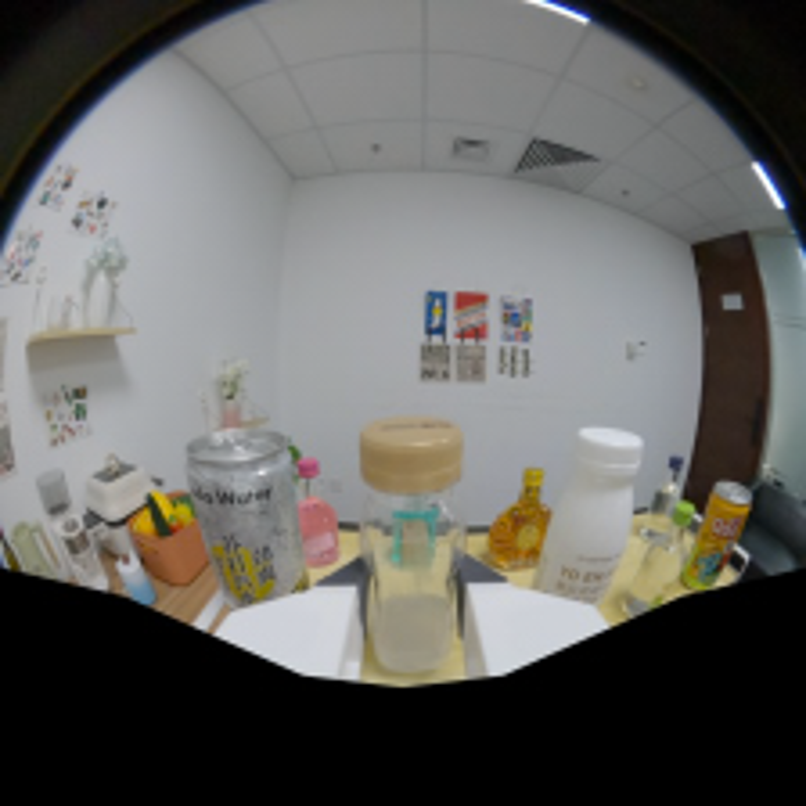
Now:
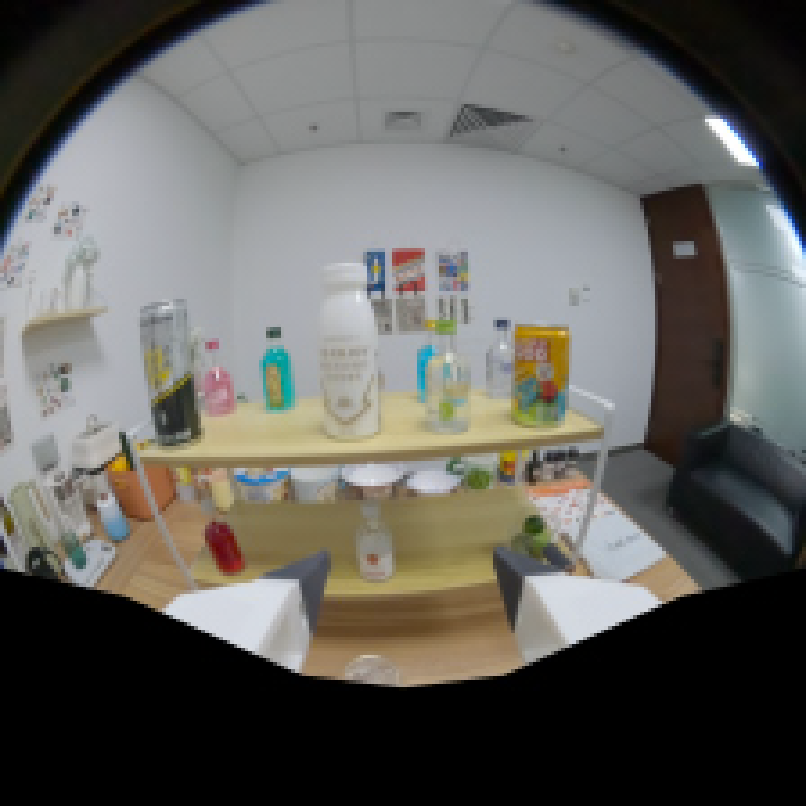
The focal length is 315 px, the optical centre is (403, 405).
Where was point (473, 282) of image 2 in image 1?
[535, 332]
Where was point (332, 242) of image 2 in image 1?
[392, 278]
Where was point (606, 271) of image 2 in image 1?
[661, 325]
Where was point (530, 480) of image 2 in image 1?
hidden
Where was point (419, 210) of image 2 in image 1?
[483, 250]
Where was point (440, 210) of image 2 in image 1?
[505, 252]
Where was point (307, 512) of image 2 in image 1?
hidden
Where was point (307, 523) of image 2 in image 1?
hidden
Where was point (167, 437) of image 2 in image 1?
hidden
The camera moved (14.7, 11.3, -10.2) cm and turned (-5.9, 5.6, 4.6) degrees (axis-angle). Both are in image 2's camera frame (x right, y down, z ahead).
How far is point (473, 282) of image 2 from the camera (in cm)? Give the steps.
In image 1: (535, 332)
Lens distortion: too large to triangulate
Estimated depth ≈ 198.4 cm
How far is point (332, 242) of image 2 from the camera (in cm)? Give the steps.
In image 1: (392, 278)
Lens distortion: too large to triangulate
Estimated depth ≈ 184.9 cm
